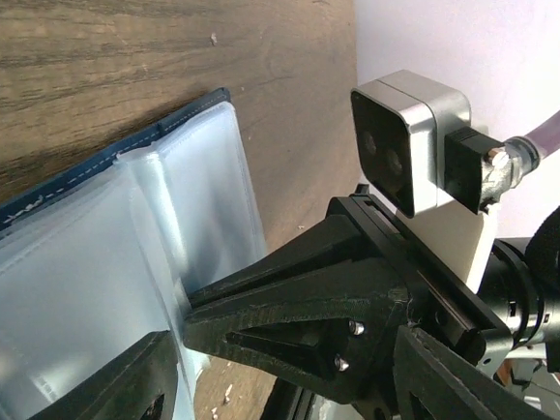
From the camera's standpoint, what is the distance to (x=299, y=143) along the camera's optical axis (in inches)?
12.27

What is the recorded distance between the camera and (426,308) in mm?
143

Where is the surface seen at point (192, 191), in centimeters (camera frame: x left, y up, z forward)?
(3.3, 0.7, 14.5)

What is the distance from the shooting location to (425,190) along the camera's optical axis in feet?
0.422

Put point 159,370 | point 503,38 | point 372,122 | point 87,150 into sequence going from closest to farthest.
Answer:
point 159,370
point 87,150
point 372,122
point 503,38

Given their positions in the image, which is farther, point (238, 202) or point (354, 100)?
point (238, 202)

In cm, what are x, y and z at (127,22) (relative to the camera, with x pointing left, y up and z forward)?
(5.2, 6.4, 12.9)

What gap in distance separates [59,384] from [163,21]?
0.129 m

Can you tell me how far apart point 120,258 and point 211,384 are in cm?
10.5

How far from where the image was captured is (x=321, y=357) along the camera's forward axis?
16.0cm

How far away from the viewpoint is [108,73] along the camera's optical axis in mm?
122

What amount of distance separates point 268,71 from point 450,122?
0.158 meters

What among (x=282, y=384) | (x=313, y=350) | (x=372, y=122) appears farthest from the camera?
(x=282, y=384)

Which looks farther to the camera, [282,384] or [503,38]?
[503,38]

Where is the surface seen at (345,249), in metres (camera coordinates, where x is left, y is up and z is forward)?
(-0.028, -0.016, 0.159)

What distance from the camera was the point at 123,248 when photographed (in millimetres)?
111

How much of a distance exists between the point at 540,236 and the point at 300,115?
19.7 cm

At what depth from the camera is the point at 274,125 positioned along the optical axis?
259 mm

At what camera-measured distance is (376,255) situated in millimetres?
152

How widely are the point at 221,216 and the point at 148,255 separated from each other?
4.8 centimetres

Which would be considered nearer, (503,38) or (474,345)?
(474,345)

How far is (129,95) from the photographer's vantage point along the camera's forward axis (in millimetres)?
130

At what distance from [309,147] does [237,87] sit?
0.476ft
